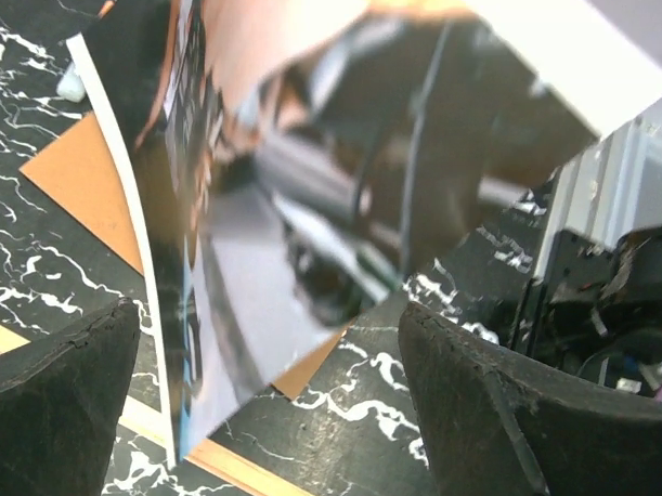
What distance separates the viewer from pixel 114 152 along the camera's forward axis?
15.82 inches

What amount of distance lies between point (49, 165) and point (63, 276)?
0.337ft

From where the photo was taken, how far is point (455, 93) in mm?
143

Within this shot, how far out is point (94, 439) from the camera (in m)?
0.106

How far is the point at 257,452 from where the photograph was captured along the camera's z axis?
13.90 inches

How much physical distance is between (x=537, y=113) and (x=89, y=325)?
0.428 feet

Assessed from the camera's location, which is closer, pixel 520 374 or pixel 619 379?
pixel 520 374

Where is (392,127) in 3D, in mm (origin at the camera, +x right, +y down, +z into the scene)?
(19, -38, 151)

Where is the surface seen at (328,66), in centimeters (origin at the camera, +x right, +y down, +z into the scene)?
(-0.1, -6.1, 16.0)

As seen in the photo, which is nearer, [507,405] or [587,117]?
[507,405]

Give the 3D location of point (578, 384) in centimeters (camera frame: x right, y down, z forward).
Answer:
(4.3, 2.4, 8.7)

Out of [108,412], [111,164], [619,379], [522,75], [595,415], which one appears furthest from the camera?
[619,379]

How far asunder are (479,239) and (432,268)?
0.063m

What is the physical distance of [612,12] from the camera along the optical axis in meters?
0.494

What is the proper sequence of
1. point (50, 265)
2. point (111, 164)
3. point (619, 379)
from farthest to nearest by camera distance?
1. point (619, 379)
2. point (111, 164)
3. point (50, 265)

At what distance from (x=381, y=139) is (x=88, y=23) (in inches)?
17.15

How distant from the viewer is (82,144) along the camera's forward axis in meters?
0.397

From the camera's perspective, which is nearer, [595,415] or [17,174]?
[595,415]

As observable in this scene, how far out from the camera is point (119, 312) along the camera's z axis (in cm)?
12.5

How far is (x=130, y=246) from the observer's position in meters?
0.378

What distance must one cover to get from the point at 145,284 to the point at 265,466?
0.173 meters

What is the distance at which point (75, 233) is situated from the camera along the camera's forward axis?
371mm

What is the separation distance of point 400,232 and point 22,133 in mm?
392
